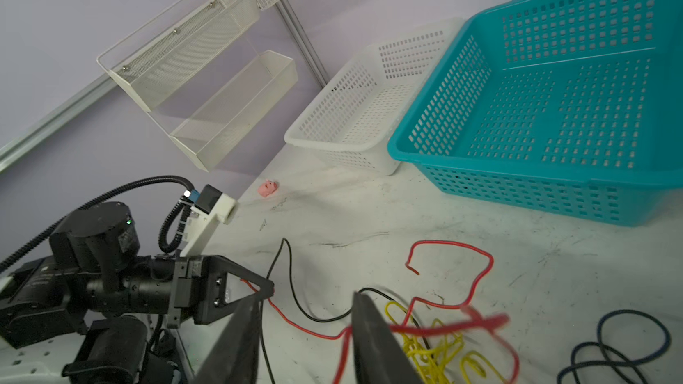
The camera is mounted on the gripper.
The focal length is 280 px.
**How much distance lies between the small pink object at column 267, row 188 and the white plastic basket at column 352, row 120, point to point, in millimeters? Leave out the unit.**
257

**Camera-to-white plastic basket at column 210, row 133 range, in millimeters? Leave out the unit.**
711

